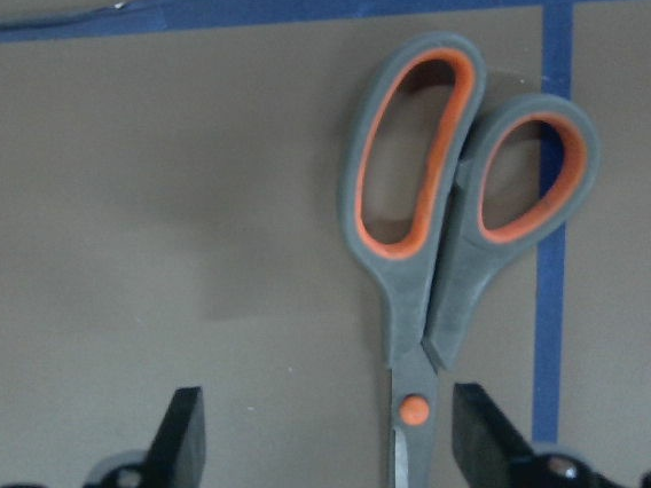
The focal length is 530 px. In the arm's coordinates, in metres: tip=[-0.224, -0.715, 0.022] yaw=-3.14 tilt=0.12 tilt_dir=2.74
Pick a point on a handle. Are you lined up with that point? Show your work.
Handle: pixel (402, 265)
Where the gripper would land: (314, 374)
Offset right in the image: about 0.026 m
Offset up in the image: about 0.040 m
Image right, in the arm's axes = (cos(yaw), sin(yaw)) = (cos(-3.14), sin(-3.14)) = (-1.000, -0.002)
Image up, in the arm's axes = (-sin(yaw), cos(yaw)) = (0.002, -1.000)
Move = offset right * image right + offset up * image up = 0.026 * (-1.000, -0.002) + 0.040 * (0.002, -1.000) = (-0.026, -0.040) m
New position = tip + move = (-0.224, -0.715) + (-0.026, -0.040) = (-0.250, -0.755) m
Length of the move = sqrt((-0.026)^2 + (-0.040)^2) = 0.048 m
Lined up (within 0.02 m)? 0.048 >= 0.02, so no
